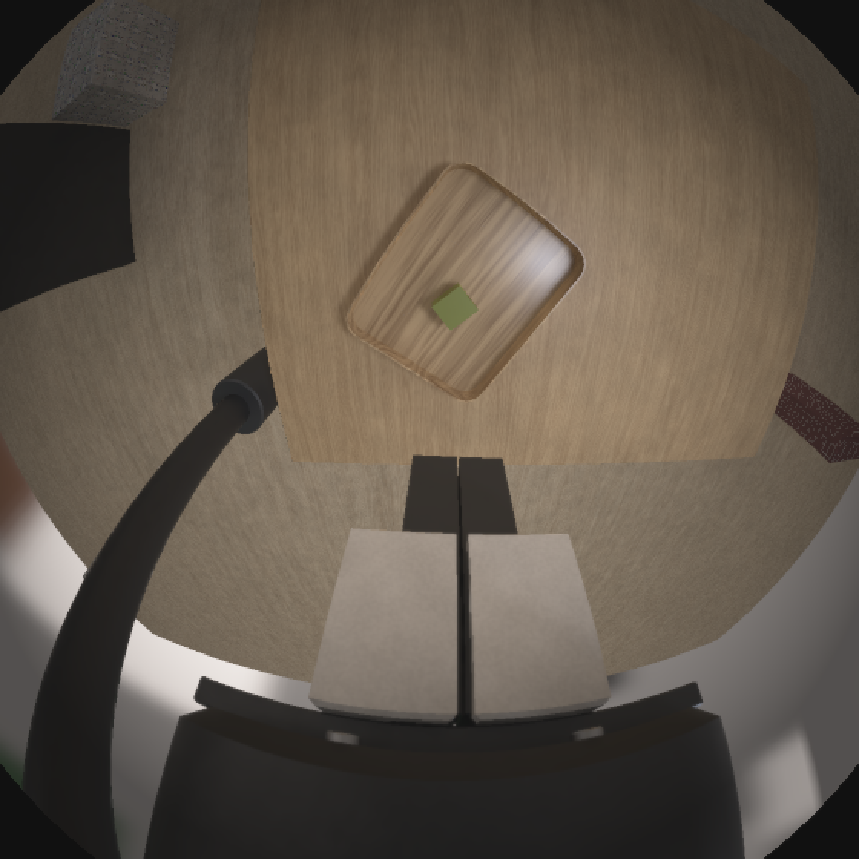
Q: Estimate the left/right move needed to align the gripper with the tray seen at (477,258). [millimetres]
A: right by 32 millimetres
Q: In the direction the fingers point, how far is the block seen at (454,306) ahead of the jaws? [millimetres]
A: approximately 273 millimetres
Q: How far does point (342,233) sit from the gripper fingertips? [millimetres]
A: approximately 338 millimetres
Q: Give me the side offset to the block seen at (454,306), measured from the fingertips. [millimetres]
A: right by 6 millimetres
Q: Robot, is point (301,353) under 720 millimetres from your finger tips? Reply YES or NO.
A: YES
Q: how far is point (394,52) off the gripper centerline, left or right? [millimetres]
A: left by 60 millimetres
